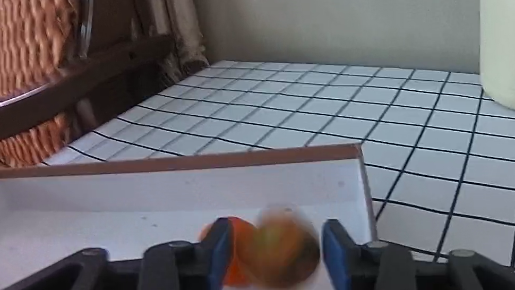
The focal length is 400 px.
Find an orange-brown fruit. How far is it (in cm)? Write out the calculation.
Position in the image: (282, 254)
Endpoints: (257, 228), (305, 279)
Size in the image = sqrt((305 - 257)^2 + (279 - 228)^2) = 70 px
True size: about 2.4 cm
Depth = focal length * true size / size in the image = 400 * 2.4 / 70 = 13.7 cm
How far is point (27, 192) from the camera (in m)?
0.30
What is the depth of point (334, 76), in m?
0.51
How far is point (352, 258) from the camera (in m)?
0.10
